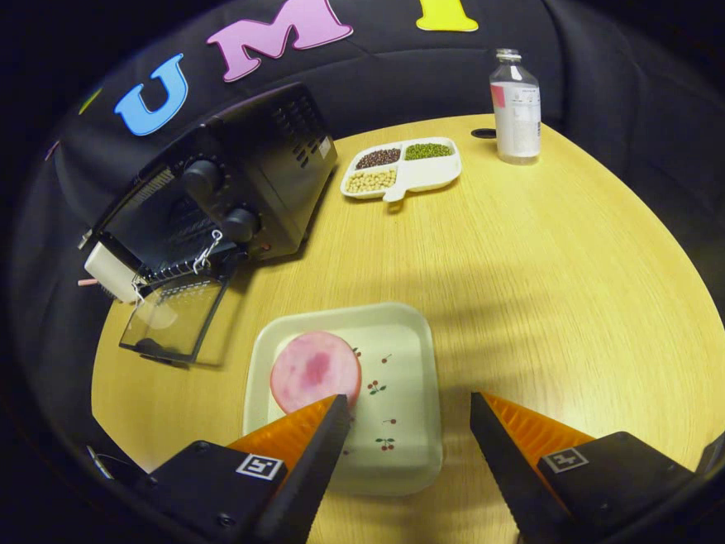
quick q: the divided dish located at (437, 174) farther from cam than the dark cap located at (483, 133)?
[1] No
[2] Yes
1

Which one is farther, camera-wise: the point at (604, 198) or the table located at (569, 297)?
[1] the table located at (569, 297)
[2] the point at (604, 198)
2

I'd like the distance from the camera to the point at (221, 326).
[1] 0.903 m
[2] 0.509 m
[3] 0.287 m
3

